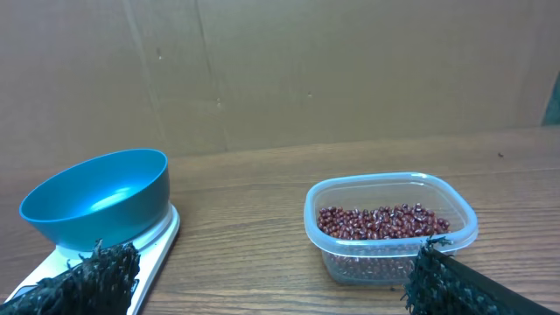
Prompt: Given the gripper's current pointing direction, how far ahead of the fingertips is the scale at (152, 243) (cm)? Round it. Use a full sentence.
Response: The forward offset of the scale at (152, 243) from the gripper's fingertips along the gripper's pointing direction is 20 cm.

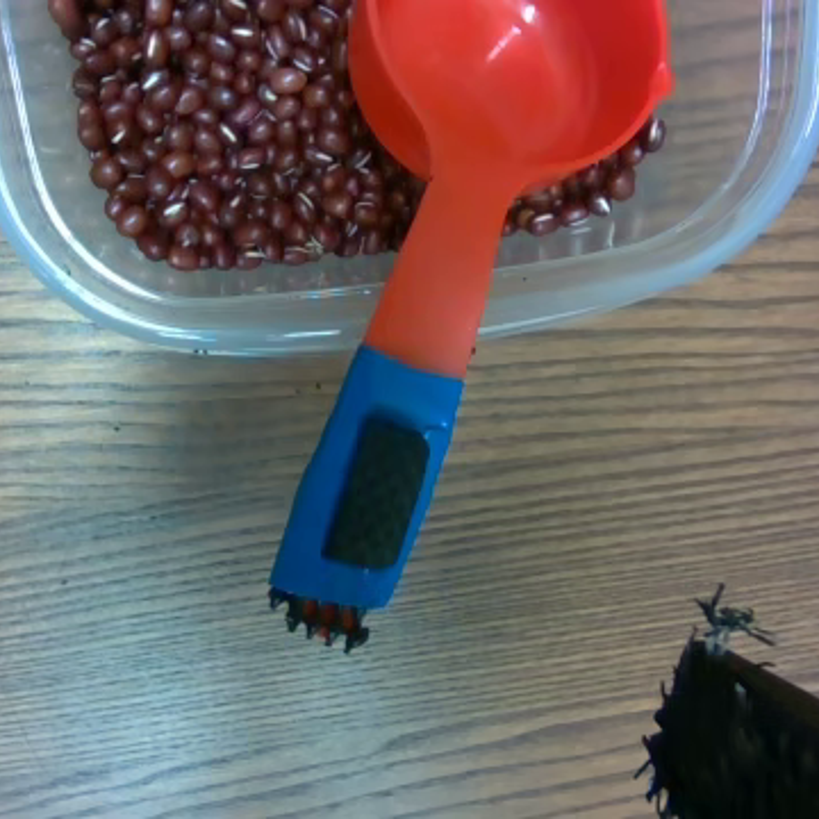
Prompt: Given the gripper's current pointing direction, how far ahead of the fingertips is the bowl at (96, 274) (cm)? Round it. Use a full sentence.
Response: The forward offset of the bowl at (96, 274) from the gripper's fingertips along the gripper's pointing direction is 6 cm.

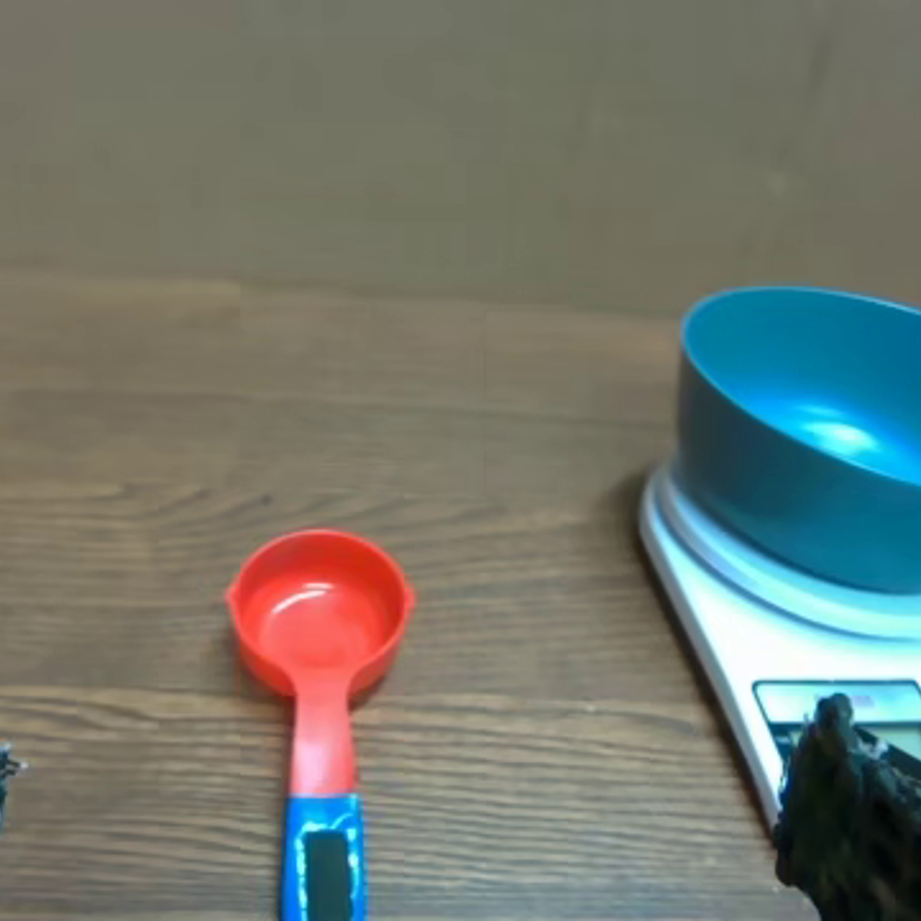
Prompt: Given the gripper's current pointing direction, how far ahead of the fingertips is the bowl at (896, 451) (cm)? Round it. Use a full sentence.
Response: The forward offset of the bowl at (896, 451) from the gripper's fingertips along the gripper's pointing direction is 29 cm.

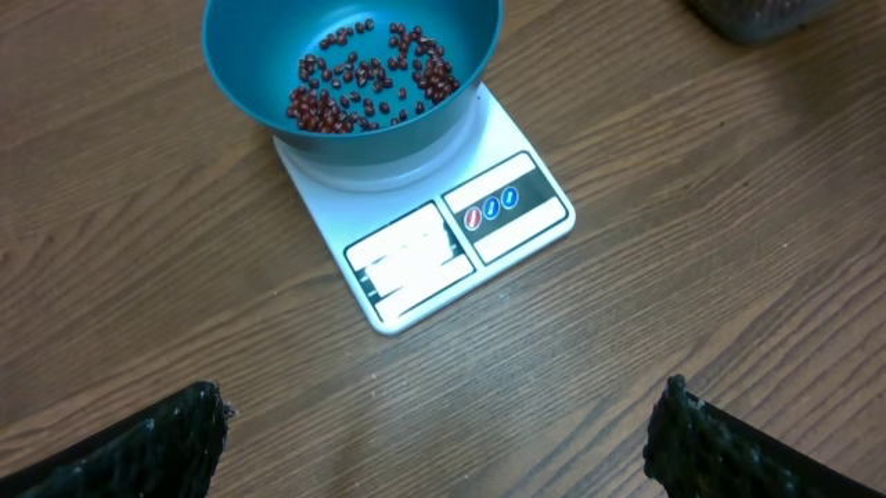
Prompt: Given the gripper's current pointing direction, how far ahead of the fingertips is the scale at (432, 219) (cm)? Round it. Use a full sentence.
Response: The forward offset of the scale at (432, 219) from the gripper's fingertips along the gripper's pointing direction is 20 cm.

